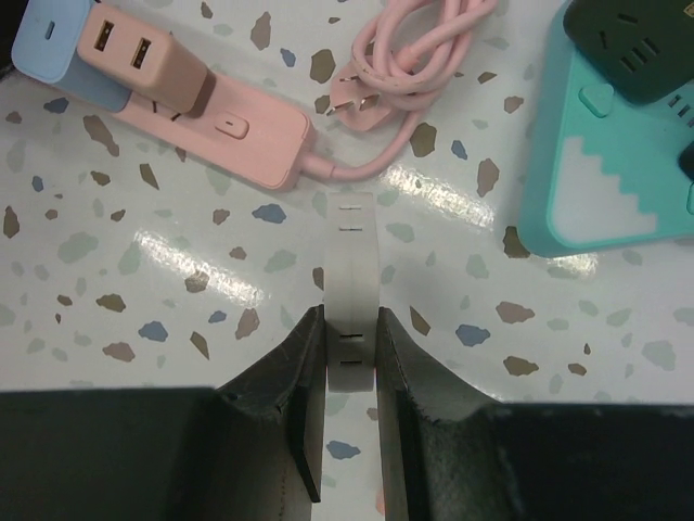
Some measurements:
Would a 3 inches slot accommodate the plug at column 126, row 48 widthwise? Write 1 for yes and 0 for no. Answer: 1
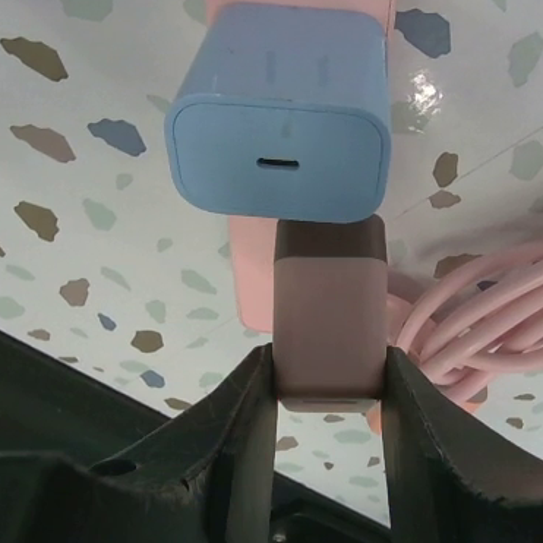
Would a 0.7 inches slot accommodate the blue charger at column 275, row 123 widthwise? Write 1 for yes and 0 for no. Answer: 0
